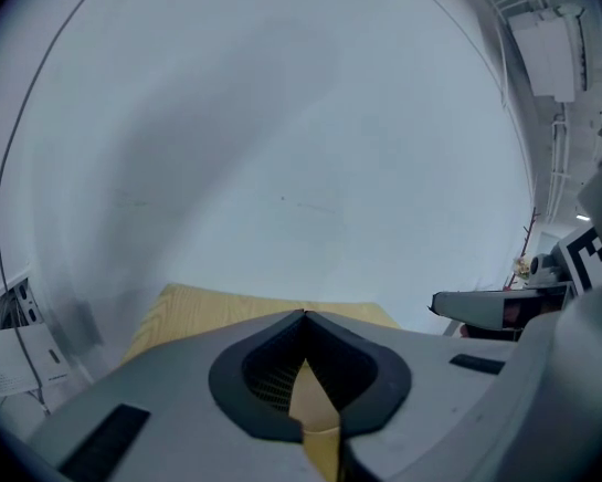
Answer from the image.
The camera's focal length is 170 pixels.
depth of the surface at (247, 102)
A. 0.249 m
B. 0.160 m
A
Could you figure out which of the surface at (213, 158) and the surface at (423, 293) is farther away?
A. the surface at (423, 293)
B. the surface at (213, 158)
A
Is the surface at (443, 241) more remote from the camera than the surface at (172, 198)?
A. No
B. Yes
B
Depth estimate for the surface at (247, 132), please.
A. 0.519 m
B. 0.271 m
B
How far does the surface at (238, 268) lie from the point of view of this shot?
A. 0.654 m
B. 0.197 m
C. 0.108 m
D. 0.358 m
D
